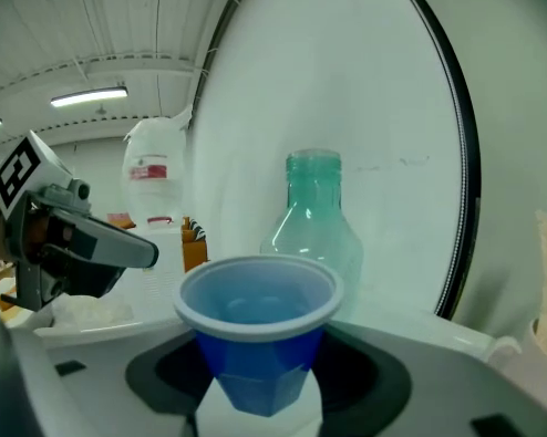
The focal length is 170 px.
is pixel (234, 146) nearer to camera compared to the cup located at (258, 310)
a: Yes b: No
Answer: b
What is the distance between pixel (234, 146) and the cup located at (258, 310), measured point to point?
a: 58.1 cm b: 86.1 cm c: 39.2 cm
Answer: b
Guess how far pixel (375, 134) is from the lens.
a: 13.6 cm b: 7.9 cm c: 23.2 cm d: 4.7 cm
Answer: c
